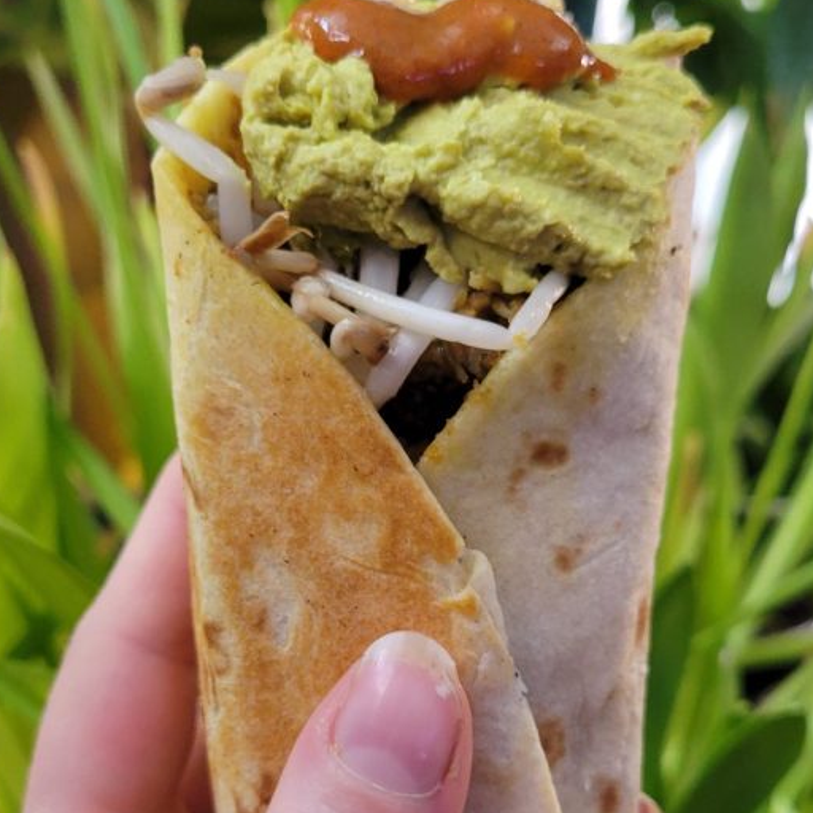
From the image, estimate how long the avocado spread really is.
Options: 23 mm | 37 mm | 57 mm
57 mm
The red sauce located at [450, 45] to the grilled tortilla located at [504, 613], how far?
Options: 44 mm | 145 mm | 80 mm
80 mm
